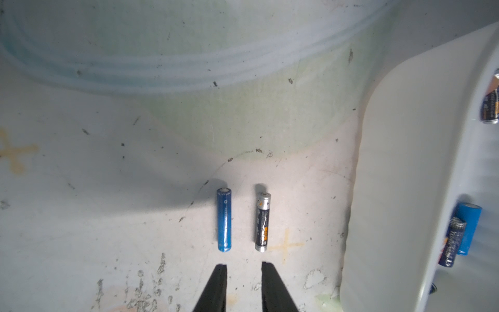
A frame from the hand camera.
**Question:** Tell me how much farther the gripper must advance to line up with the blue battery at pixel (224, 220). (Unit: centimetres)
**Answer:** 3.0 cm more.

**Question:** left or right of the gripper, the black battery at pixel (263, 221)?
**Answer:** Right for the black battery at pixel (263, 221).

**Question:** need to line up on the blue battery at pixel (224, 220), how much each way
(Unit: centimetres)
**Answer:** Roughly 1.4 cm to the left and 0.0 cm up.

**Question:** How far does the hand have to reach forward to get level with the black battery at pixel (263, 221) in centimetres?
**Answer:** Estimated 3.4 cm.

